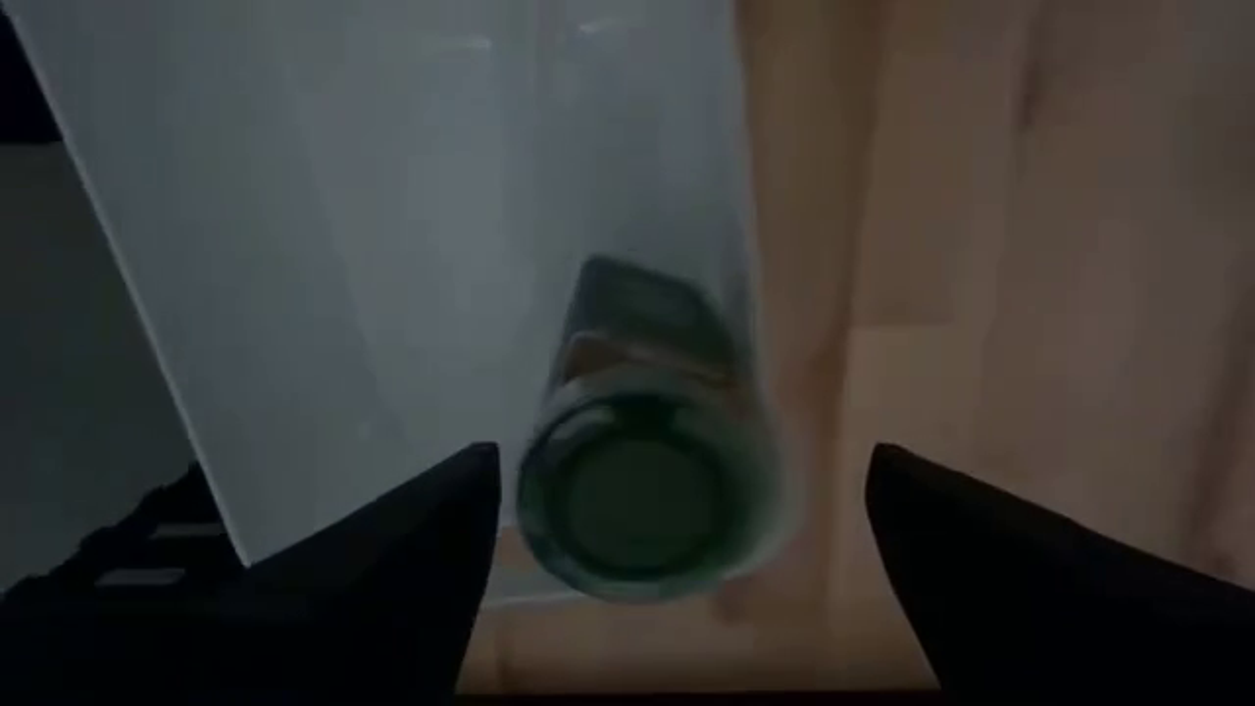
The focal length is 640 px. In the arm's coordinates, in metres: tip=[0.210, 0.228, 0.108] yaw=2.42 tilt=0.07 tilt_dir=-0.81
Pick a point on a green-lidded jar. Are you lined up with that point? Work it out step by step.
Green-lidded jar: at (638, 489)
Spot straight below the gripper: (693, 458)
Offset right in the image: about -0.010 m
Offset up in the image: about -0.006 m
Image right, in the arm's axes = (cos(yaw), sin(yaw)) = (cos(2.42), sin(2.42)) = (-0.751, 0.661)
Image up, in the arm's axes = (-sin(yaw), cos(yaw)) = (-0.661, -0.751)
Move = offset right * image right + offset up * image up = -0.010 * (-0.751, 0.661) + (-0.006) * (-0.661, -0.751) = (0.011, -0.002) m
Target = tip + move = (0.210, 0.228) + (0.011, -0.002) = (0.221, 0.226) m
Length of the move = sqrt(0.011^2 + (-0.002)^2) = 0.011 m
Lined up (within 0.02 m)? 0.011 < 0.02, so yes
